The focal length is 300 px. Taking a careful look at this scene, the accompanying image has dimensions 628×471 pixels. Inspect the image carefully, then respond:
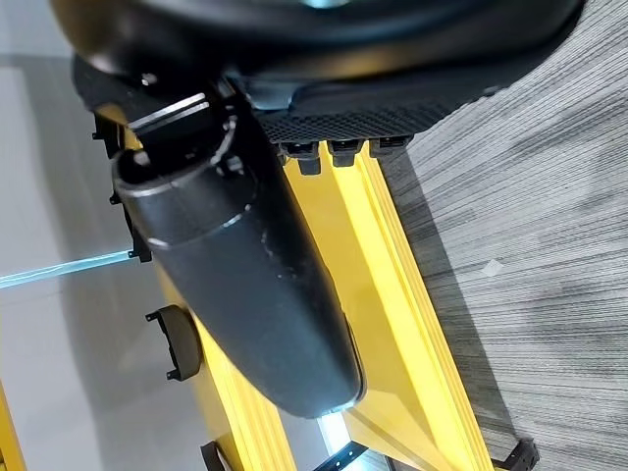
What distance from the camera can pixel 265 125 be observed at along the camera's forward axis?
0.215ft

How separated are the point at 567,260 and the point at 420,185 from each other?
14.25 inches

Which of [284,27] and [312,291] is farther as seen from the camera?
[312,291]

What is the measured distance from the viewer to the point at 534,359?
659 millimetres

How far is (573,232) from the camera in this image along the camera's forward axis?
22.12 inches

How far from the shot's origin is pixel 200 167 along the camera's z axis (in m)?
0.049

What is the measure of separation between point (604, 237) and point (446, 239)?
0.988 feet

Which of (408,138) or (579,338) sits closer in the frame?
(408,138)

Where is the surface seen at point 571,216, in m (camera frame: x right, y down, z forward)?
(0.491, -0.049, 0.560)

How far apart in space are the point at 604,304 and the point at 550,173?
10.40 inches

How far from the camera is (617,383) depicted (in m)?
0.545

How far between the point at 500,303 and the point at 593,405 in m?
0.248

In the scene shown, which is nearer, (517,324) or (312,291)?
(312,291)

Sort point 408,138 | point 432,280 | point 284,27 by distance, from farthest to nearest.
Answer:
1. point 432,280
2. point 408,138
3. point 284,27

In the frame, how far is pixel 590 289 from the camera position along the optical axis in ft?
1.827

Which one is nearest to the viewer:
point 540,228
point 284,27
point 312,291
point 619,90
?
point 284,27

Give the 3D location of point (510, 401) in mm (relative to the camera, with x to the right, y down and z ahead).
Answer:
(483, 389, 717)

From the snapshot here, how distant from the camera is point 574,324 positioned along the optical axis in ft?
1.924

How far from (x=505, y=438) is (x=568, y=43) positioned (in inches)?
34.51

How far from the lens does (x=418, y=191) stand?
81.3 centimetres

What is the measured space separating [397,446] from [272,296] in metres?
0.874

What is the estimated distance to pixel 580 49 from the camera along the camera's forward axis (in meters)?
0.502

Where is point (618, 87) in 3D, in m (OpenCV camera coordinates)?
(0.499, -0.251, 0.473)
